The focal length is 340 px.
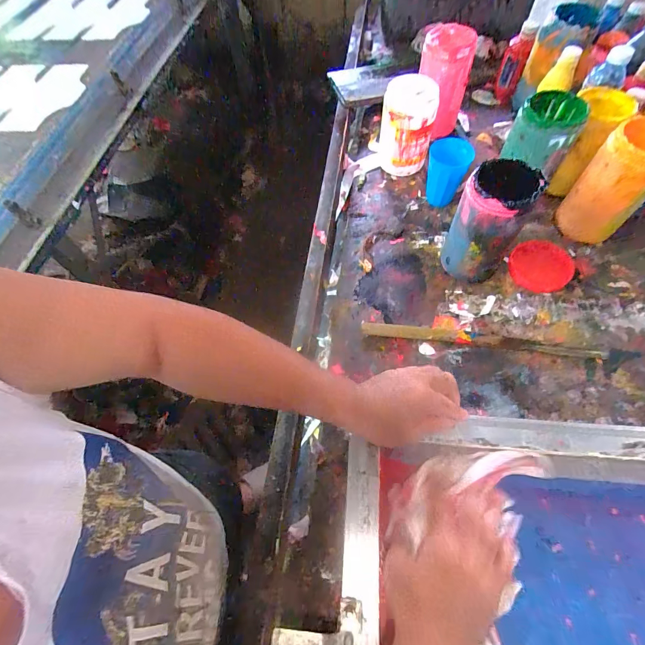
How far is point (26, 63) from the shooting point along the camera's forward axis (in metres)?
1.128

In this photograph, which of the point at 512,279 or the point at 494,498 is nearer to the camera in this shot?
the point at 494,498

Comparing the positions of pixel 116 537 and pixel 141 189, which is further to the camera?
pixel 141 189

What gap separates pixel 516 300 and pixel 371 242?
0.259 metres

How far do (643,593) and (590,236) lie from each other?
0.500m

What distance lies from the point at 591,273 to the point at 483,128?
0.420 metres

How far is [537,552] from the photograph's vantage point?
1.281 feet

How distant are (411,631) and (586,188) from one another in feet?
2.116

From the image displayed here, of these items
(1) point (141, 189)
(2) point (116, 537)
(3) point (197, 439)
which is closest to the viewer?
(2) point (116, 537)

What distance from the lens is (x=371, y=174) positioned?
71.3 cm

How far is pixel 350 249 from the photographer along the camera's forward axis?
63.1cm

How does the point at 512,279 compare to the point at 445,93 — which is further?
the point at 445,93

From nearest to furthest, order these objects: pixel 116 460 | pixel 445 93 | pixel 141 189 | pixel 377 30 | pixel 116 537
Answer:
pixel 116 537 < pixel 116 460 < pixel 445 93 < pixel 377 30 < pixel 141 189

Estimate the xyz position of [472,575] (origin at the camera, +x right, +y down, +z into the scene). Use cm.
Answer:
(15.0, 25.2, 34.0)

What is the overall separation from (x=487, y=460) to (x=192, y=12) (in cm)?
162.0

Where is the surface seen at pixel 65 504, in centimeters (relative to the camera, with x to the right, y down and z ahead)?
(-16.4, 11.6, 21.8)

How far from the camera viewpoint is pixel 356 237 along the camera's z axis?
0.638 metres

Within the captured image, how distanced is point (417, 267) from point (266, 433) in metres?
0.368

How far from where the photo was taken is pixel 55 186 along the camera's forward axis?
2.737 feet

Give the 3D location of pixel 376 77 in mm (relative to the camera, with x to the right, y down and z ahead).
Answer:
(129, -587, 816)

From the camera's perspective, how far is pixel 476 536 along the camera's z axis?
36.5cm

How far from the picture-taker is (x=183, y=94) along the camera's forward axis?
5.497 feet

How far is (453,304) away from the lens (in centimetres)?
55.1
